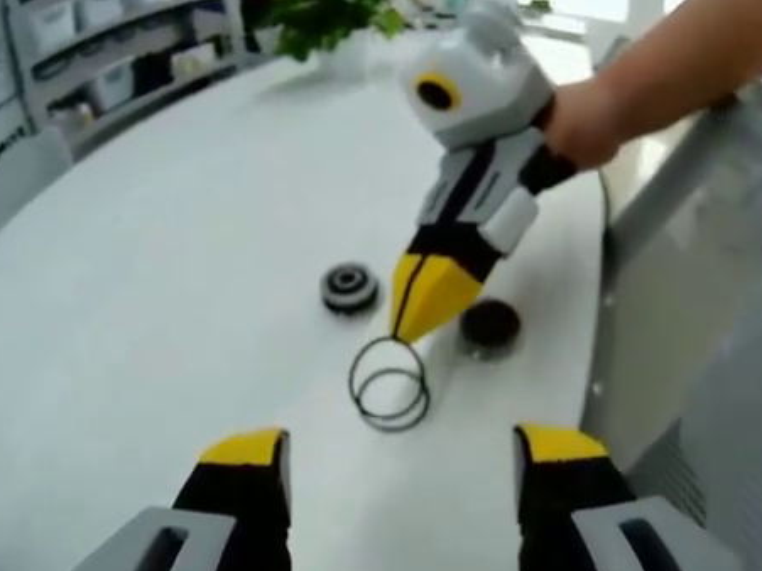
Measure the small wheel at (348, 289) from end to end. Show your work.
Real size: about 4.2 cm
Edge pixels: (321, 289), (379, 289)
Apparent size = 379 - 321 = 58 px
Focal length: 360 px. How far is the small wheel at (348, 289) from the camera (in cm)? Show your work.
Distance = focal length * real size / apparent size = 360 * 4.2 / 58 = 26.1 cm
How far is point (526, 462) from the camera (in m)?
0.083
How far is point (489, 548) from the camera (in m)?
0.139
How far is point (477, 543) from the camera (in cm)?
14.2
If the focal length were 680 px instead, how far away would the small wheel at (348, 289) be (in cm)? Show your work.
Distance = focal length * real size / apparent size = 680 * 4.2 / 58 = 49.2 cm
